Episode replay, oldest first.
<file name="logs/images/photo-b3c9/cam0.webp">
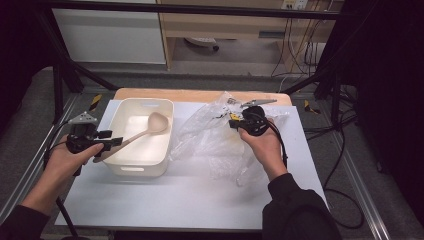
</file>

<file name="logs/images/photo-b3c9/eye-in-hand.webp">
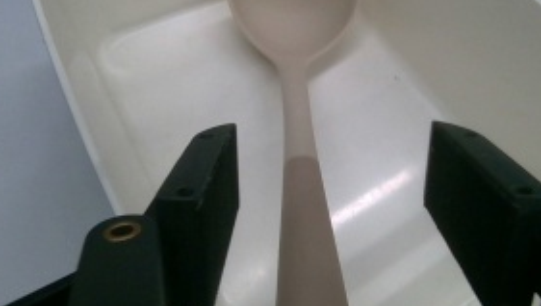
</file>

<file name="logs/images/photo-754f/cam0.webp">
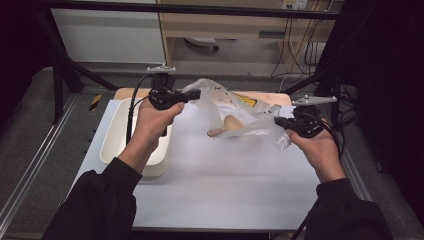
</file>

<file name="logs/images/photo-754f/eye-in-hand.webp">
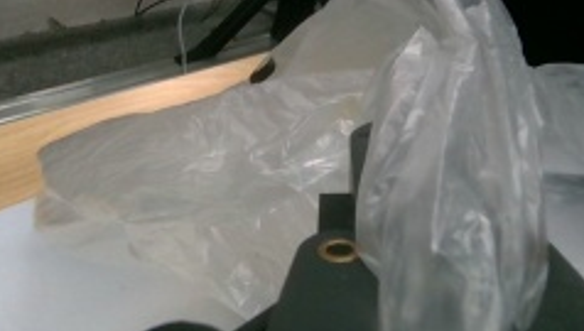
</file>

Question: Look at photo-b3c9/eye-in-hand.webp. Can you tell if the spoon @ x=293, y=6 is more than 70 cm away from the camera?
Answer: No

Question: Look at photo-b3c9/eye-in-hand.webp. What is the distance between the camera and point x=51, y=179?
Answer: Approx. 23.4 cm

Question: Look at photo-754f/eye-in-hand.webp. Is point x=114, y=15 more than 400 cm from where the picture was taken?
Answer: No

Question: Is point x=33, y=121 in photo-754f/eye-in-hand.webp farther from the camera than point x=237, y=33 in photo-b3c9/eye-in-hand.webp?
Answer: Yes

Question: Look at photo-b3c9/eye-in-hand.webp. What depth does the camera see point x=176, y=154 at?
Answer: Approx. 24.5 cm

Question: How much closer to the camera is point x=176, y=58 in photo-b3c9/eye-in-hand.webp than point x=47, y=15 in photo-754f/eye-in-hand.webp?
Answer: 120.6 cm

